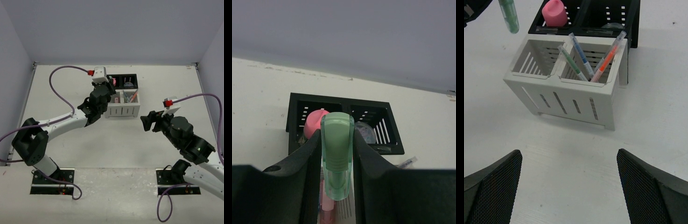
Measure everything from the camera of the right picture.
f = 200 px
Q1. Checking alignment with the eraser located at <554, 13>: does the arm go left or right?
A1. left

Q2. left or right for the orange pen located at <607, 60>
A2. right

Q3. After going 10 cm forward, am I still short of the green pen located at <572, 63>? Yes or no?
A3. yes

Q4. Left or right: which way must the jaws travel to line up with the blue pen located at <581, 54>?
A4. right

